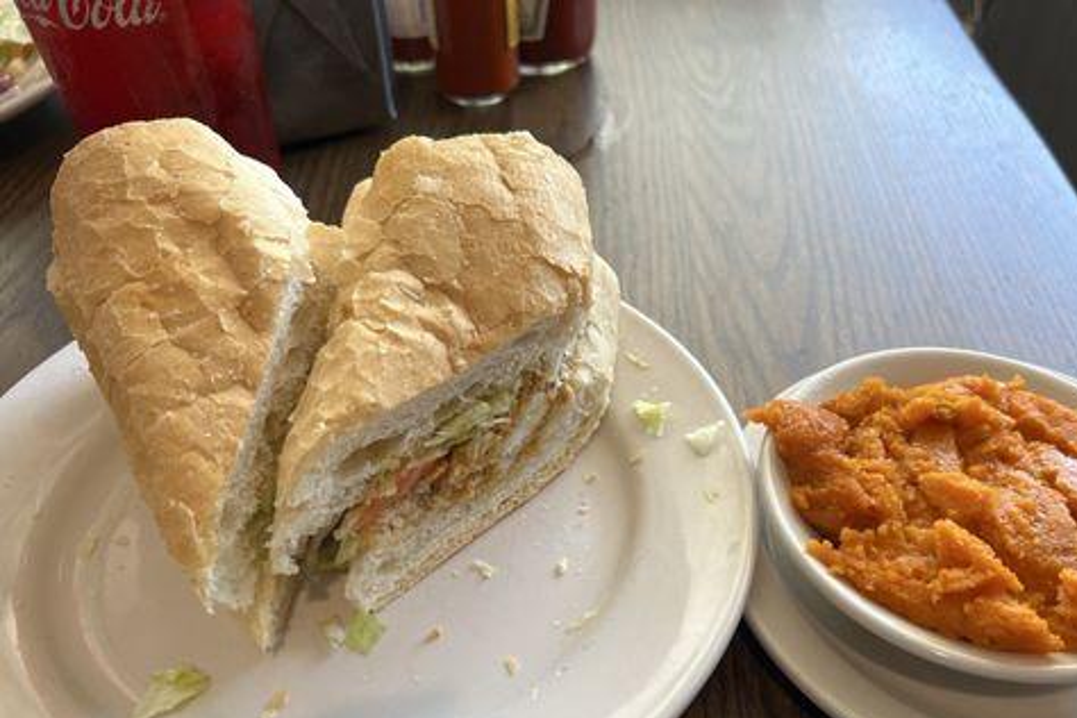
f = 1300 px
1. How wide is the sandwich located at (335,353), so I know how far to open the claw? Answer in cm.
15.5 centimeters
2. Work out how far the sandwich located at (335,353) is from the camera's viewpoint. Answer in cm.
35.4 centimeters
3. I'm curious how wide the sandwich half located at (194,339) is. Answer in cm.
6.6 centimeters
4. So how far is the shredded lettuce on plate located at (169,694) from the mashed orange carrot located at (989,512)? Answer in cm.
21.4 centimeters
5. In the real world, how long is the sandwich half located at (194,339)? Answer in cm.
14.9 centimeters
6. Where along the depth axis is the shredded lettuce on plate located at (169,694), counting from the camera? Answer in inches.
13.3 inches
